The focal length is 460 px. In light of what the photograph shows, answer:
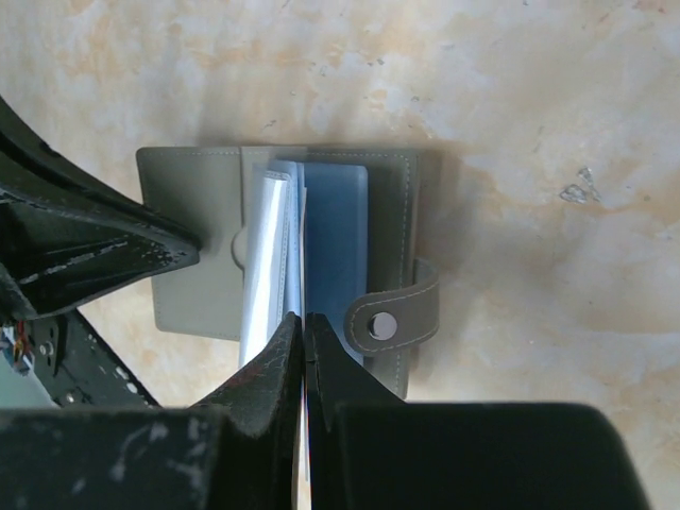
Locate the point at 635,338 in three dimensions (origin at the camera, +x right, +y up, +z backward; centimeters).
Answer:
(9.7, -2.7, -15.4)

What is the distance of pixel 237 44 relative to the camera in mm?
227

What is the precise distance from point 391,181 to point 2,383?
1.896ft

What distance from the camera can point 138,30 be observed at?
0.268 meters

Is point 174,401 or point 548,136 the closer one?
point 548,136

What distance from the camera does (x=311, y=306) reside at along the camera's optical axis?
180 mm

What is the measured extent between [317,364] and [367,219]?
0.083 m

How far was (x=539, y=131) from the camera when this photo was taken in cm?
15.9

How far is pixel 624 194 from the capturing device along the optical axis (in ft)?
0.487

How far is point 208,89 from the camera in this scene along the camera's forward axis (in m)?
0.244

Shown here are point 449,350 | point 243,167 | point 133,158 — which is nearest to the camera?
point 449,350

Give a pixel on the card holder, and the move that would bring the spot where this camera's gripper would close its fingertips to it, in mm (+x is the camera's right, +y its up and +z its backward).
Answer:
(194, 191), offset (-64, 54, -83)

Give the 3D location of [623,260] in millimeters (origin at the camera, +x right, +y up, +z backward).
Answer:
(92, -2, -152)

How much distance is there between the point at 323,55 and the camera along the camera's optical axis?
0.657 ft

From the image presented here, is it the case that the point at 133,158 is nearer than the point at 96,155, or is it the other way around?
the point at 133,158

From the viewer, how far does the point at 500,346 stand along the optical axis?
0.593 ft

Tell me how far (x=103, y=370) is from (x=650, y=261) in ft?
1.261

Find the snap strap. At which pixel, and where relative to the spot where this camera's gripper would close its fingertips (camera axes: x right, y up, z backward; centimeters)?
[384, 324], offset (2.5, -0.2, -0.8)

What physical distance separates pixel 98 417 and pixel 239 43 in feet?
0.749
